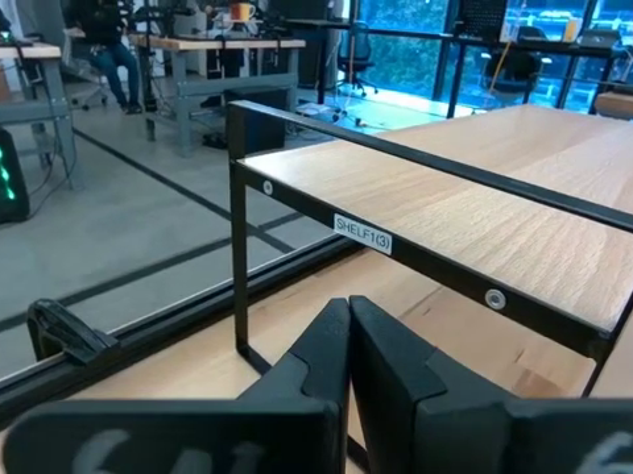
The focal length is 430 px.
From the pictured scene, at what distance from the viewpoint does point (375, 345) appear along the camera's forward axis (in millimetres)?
78

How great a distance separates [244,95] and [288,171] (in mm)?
3495

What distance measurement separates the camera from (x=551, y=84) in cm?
409.6

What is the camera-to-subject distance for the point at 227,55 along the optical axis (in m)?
3.411

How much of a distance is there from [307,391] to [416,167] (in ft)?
0.705

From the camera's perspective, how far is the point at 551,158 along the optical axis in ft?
0.969

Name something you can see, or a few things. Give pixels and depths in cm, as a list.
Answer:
- shelf (459, 210): 20.2 cm

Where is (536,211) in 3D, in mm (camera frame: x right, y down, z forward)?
(105, -12, 206)

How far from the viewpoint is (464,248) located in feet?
0.553

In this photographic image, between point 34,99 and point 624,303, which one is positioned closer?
point 624,303

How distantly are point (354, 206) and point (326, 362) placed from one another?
135 mm

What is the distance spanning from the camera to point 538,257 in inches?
6.49

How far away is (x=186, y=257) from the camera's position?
2.064m

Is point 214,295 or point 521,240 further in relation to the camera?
point 214,295

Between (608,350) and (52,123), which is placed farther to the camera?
(52,123)

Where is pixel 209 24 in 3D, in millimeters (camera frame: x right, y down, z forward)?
(-830, -1641, 3275)

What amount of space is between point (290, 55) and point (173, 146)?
1.256m

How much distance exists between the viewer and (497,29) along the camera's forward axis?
152.68 inches
